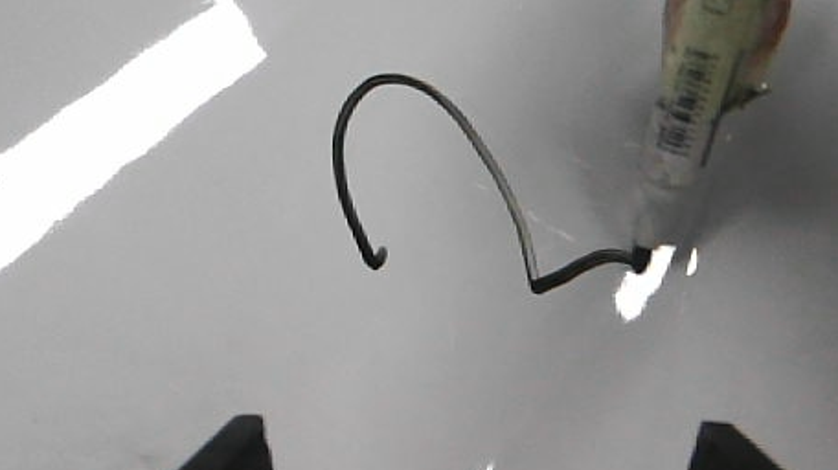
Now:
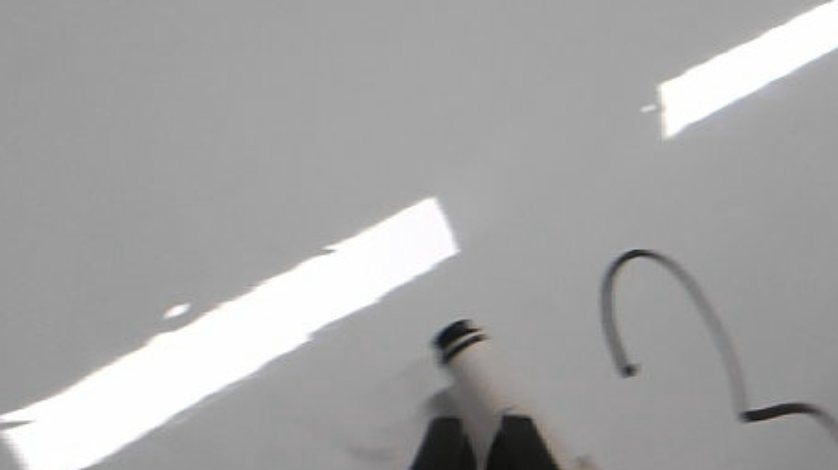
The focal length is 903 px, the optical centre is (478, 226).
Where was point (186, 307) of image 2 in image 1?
out of view
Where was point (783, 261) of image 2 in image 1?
[578, 55]
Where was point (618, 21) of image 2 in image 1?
out of view
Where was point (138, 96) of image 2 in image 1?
out of view
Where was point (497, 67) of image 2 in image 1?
out of view
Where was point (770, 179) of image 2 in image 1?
out of view
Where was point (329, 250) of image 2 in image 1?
out of view
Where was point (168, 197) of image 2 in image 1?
out of view
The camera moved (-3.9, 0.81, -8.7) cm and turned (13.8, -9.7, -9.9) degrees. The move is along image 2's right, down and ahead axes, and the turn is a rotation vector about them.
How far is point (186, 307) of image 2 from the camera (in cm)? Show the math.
Match in image 1: out of view, so can't triangulate
Depth by eye ≈ 23.7 cm
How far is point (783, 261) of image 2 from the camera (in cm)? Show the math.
Match in image 1: (578, 55)
Lens distortion: small
Without the rotation = (578, 55) rotated by (-13.8, 9.7, 9.9) degrees = (745, 305)
Disparity in y = 305 - 261 = 44 px
Pixels from centre = 305 - 226 = 79 px
Depth = (focal length · move down - pixels from centre · move ahead) / disparity = (903 · 0.81 - 79 · (-8.7)) / 44 = (731.43 - (-687.3)) / 44 = 1418.73 / 44 = 32.2 cm
